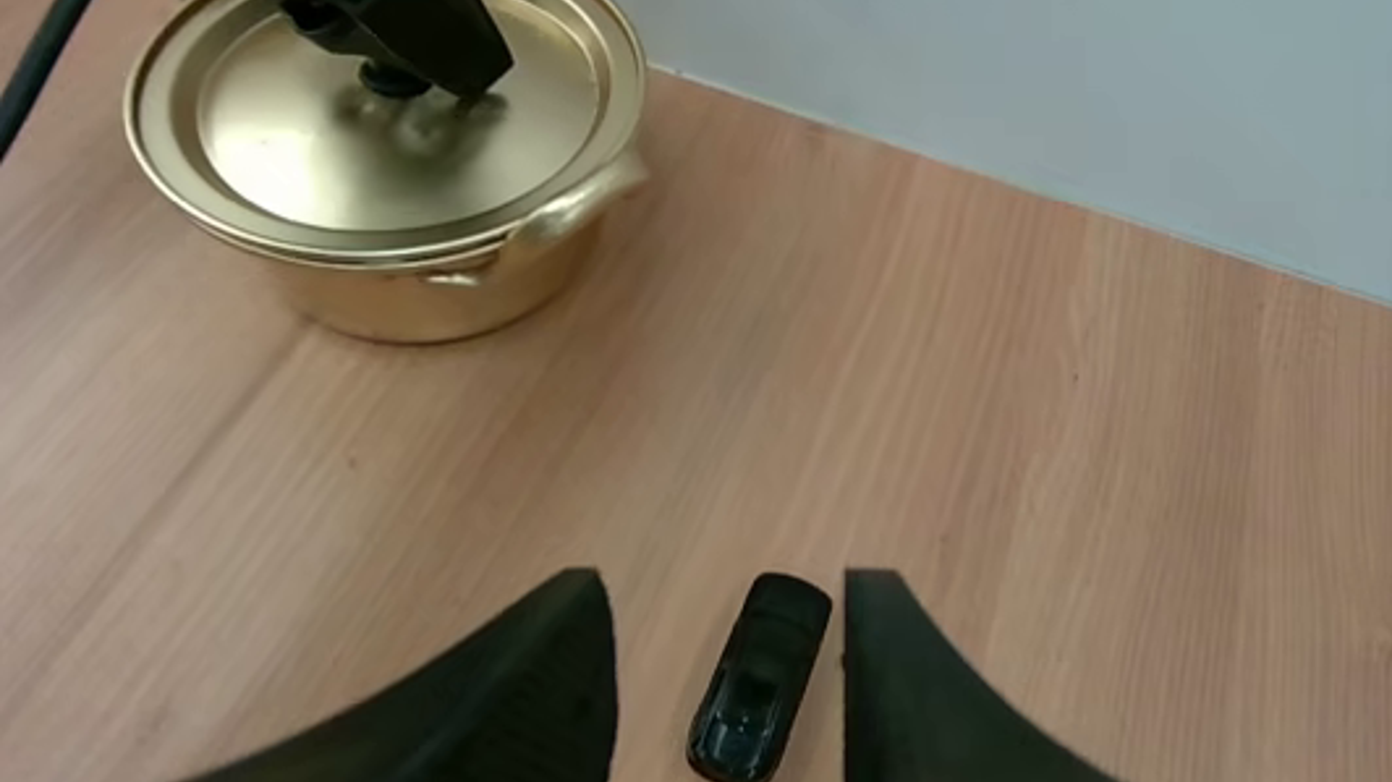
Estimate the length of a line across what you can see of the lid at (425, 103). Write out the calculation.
Actual size ≈ 16.5 cm
Opposite edges: (134, 150), (643, 69)
Size in pixels = √((643 - 134)² + (150 - 69)²) = 515 px
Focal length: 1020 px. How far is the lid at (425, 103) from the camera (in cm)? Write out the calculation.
Distance = focal length × actual size / size in pixels = 1020 × 16.5 / 515 = 32.7 cm
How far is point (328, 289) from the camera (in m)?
0.335
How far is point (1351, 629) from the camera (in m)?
0.357
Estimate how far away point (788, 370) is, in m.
0.390
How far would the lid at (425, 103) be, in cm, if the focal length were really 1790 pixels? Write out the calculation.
Distance = focal length × actual size / size in pixels = 1790 × 16.5 / 515 = 57.3 cm
